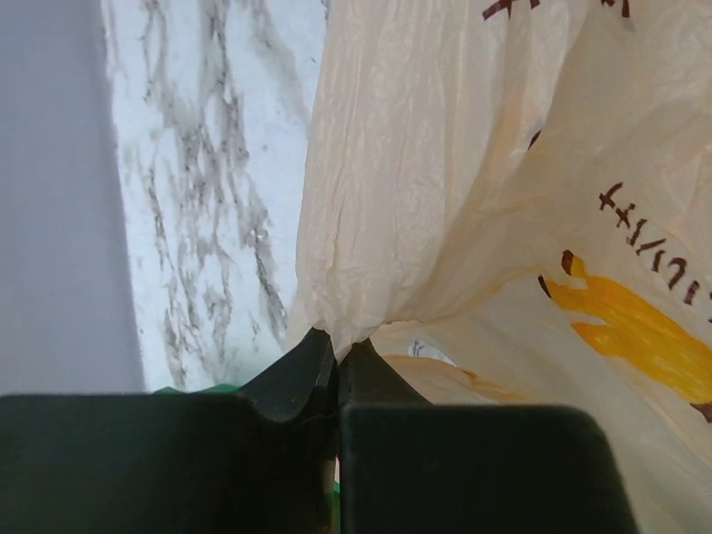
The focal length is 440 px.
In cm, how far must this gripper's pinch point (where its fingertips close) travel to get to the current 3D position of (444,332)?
7.3

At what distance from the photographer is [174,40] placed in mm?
365

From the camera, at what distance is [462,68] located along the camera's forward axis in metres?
0.151

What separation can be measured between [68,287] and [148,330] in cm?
9.2

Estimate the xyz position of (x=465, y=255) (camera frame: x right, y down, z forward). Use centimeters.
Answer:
(4.3, -0.7, 17.8)

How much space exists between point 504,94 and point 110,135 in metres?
0.459

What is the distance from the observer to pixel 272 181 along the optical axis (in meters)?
0.314

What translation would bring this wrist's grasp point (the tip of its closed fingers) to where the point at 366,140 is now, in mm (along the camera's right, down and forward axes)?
(9, -66, 8)

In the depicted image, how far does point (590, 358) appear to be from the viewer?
18.5 cm

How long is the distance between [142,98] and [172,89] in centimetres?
5.8

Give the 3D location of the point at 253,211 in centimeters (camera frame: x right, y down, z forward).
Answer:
(-8.1, -4.6, 33.2)

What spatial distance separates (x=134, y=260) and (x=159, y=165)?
0.419 ft

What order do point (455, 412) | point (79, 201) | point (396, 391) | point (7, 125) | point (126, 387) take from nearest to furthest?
point (455, 412), point (396, 391), point (7, 125), point (79, 201), point (126, 387)

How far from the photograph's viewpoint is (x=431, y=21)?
15.1 centimetres

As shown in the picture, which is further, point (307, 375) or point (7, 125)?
point (7, 125)

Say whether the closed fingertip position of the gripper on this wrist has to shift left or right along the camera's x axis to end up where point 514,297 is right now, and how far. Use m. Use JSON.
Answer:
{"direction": "right", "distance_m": 0.076}

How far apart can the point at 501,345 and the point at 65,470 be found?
192mm

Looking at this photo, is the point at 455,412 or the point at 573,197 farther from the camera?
the point at 573,197

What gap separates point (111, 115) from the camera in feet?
1.508

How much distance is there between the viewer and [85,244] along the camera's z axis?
467mm

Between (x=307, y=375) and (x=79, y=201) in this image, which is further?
(x=79, y=201)

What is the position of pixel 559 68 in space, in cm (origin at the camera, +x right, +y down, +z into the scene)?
(6.8, -6.9, 14.6)

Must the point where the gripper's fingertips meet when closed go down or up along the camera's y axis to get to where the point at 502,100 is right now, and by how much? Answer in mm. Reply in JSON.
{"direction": "up", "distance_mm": 79}

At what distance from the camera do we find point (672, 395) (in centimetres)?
17.1

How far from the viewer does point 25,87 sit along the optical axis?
0.416 metres

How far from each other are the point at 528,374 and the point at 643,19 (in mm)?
143

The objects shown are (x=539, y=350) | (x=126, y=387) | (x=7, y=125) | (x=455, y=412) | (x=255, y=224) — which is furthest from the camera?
(x=126, y=387)
